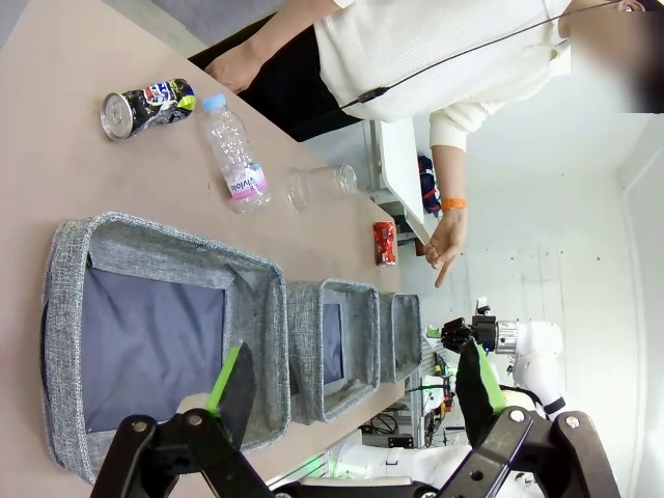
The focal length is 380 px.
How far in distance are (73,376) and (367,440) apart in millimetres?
2165

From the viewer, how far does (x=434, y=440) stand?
2.268 m

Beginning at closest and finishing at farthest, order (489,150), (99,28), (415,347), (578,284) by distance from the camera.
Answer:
(99,28) → (415,347) → (489,150) → (578,284)

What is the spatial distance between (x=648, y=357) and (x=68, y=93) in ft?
13.010

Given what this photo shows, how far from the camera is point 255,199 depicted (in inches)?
19.98

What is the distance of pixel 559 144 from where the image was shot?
8.148 ft

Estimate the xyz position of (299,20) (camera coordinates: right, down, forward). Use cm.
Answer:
(-6.3, -38.3, 53.1)

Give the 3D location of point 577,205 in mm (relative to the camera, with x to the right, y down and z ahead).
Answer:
(2308, -470, 3097)

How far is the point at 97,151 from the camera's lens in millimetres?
321

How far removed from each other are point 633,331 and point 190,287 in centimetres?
375.9

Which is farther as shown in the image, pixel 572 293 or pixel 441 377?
pixel 572 293

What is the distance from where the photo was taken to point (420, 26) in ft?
1.908

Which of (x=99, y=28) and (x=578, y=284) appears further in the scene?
(x=578, y=284)

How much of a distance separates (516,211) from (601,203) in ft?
2.923

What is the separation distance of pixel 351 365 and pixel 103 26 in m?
0.744

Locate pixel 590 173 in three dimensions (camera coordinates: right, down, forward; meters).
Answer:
(2.332, -0.746, 2.864)

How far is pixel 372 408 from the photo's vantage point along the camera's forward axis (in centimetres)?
90.9

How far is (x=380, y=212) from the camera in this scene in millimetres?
1142

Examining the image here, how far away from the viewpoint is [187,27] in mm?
1465

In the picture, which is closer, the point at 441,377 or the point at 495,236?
the point at 441,377

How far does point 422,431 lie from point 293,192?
179.1 centimetres

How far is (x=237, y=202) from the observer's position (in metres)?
0.507

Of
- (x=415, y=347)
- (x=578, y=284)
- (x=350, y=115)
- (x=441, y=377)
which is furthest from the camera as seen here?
(x=578, y=284)
